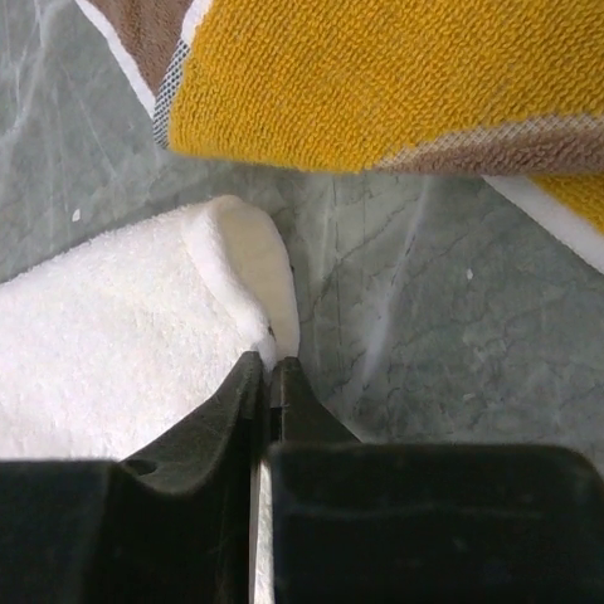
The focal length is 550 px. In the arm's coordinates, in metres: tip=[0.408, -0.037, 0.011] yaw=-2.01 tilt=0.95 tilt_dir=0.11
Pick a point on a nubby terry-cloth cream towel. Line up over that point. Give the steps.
Nubby terry-cloth cream towel: pixel (59, 370)
Spot straight below the gripper: (286, 364)
Error right in the image ≈ -0.098 m
Error up in the image ≈ -0.013 m
Image right, in the arm's axes = (cos(yaw), sin(yaw)) = (cos(-2.01), sin(-2.01)) = (-0.425, -0.905)
Image up, in the arm's axes = (-sin(yaw), cos(yaw)) = (0.905, -0.425)
Move = error right * image right + error up * image up = -0.098 * (-0.425, -0.905) + (-0.013) * (0.905, -0.425) = (0.030, 0.094) m
Target = tip + move = (0.408, -0.037) + (0.030, 0.094) = (0.438, 0.057) m
Distance to move = sqrt(0.030^2 + 0.094^2) = 0.099 m
Already lined up (within 0.02 m)? 0.099 >= 0.02, so no
